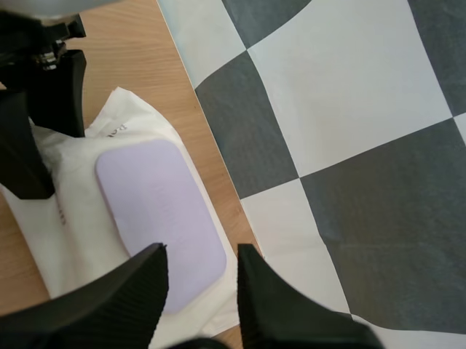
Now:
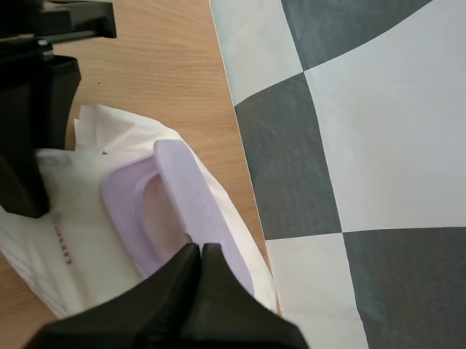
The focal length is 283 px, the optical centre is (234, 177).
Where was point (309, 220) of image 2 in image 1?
[272, 174]
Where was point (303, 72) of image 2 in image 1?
[246, 50]
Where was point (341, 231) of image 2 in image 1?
[298, 177]
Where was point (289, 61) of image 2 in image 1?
[232, 42]
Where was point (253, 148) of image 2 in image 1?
[216, 123]
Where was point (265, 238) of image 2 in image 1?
[239, 197]
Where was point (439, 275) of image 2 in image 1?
[369, 190]
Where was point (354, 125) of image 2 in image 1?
[293, 87]
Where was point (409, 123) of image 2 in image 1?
[332, 78]
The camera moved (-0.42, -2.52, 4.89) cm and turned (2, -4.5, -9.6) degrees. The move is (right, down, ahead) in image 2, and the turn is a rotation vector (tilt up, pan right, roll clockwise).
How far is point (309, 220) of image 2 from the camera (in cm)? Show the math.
In image 1: (272, 174)
Lens distortion: small
Without the rotation = (272, 174) rotated by (-2, 4.5, 9.6) degrees = (294, 192)
Parallax in y = 192 - 220 = -28 px
Pixels from centre = 192 - 177 = 15 px
Depth = (focal length × move down - pixels from centre × move ahead) / parallax = (283 × (-2.52) - 15 × 4.89) / (-28) = (-713.16 - 73.35) / (-28) = -786.51 / (-28) = 28.1 cm
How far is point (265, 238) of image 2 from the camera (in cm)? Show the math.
In image 1: (239, 197)
Lens distortion: small
Without the rotation = (239, 197) rotated by (-2, 4.5, 9.6) degrees = (257, 209)
Parallax in y = 209 - 238 = -29 px
Pixels from centre = 209 - 177 = 32 px
Depth = (focal length × move down - pixels from centre × move ahead) / parallax = (283 × (-2.52) - 32 × 4.89) / (-29) = (-713.16 - 156.48) / (-29) = -869.64 / (-29) = 30.0 cm
